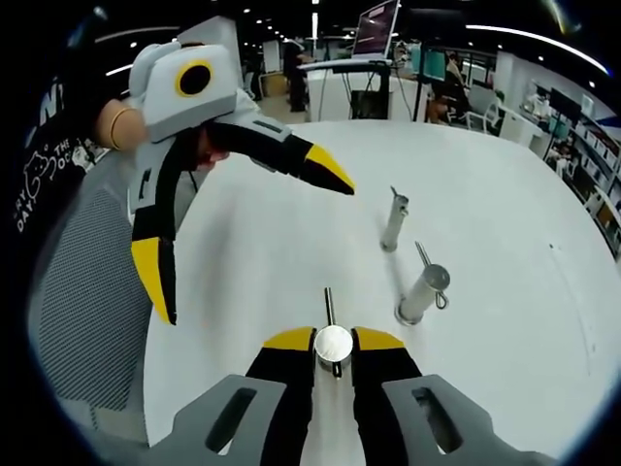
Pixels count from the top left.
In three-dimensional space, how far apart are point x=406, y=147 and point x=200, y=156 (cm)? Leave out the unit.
36.7
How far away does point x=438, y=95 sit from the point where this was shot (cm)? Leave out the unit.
143.0
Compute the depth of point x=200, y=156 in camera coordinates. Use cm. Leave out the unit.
15.1
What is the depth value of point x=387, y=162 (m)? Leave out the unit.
0.321
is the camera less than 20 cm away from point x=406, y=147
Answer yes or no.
No
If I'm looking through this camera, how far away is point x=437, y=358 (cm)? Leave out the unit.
12.8
